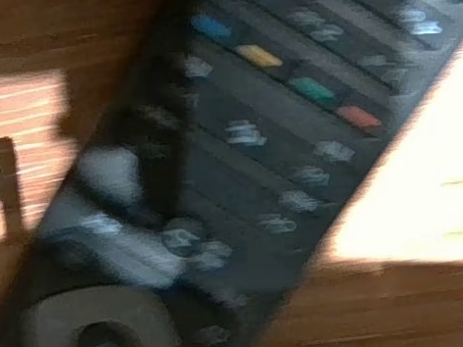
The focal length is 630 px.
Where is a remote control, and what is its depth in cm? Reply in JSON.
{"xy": [179, 190], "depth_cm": 11.5}
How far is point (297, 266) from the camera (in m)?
0.115
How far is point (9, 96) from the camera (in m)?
0.127
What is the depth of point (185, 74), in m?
0.112
